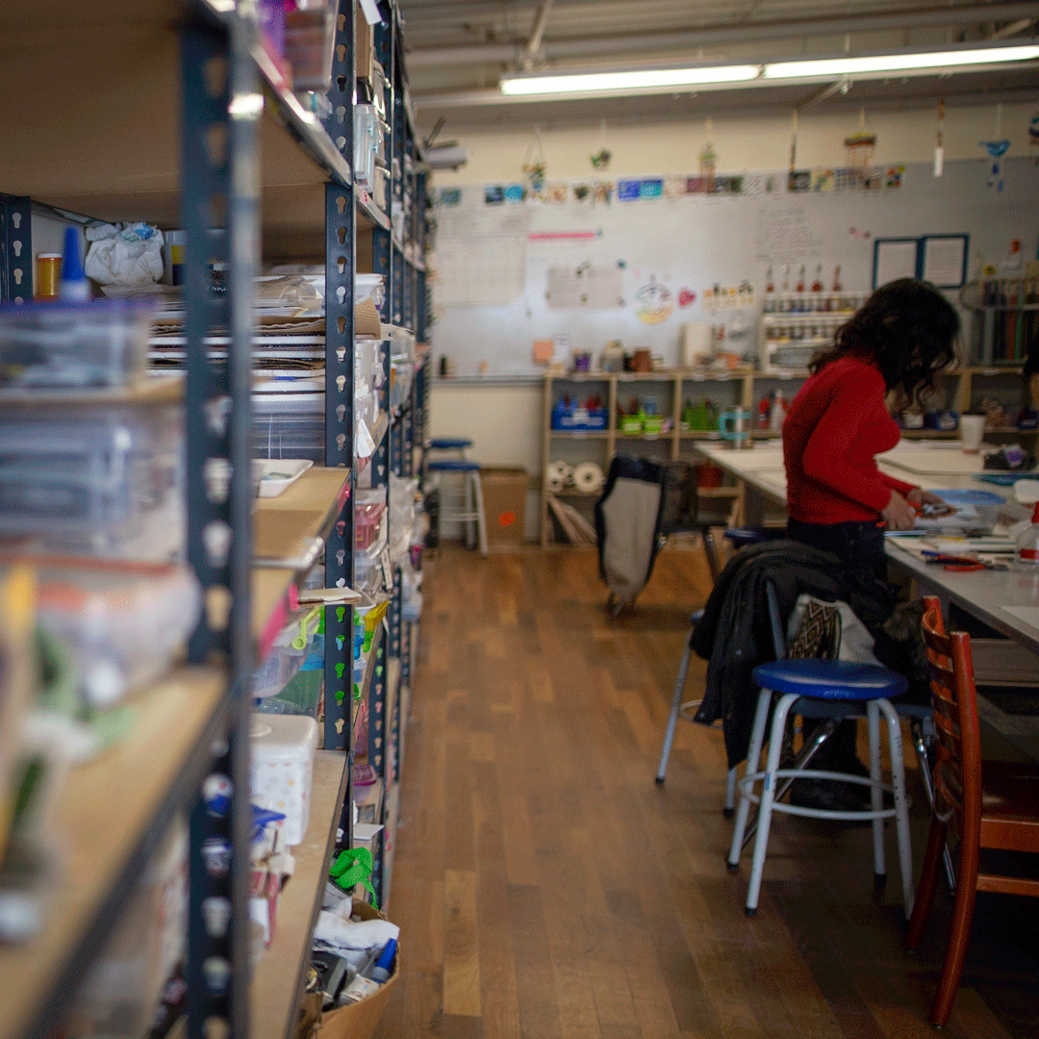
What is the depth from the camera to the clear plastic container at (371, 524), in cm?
185.8
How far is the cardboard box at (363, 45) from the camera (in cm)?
165.0
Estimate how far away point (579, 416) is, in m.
6.512
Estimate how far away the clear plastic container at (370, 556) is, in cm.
190.6
